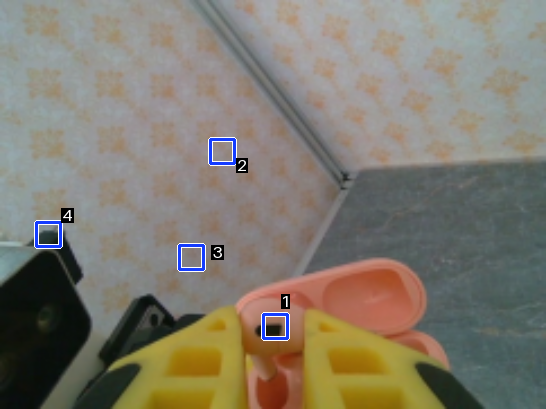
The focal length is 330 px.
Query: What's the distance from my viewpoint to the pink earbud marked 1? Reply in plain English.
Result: Looks like 8.8 centimeters.
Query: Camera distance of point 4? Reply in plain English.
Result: Estimated at 11.8 centimeters.
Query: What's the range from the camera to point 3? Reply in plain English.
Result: Somewhere near 68.1 centimeters.
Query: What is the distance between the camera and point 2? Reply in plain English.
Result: 71.6 centimeters from the camera.
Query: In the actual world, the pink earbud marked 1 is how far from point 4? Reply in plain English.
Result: The distance is about 8.9 centimeters.
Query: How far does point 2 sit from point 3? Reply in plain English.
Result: Somewhere around 23.3 centimeters.
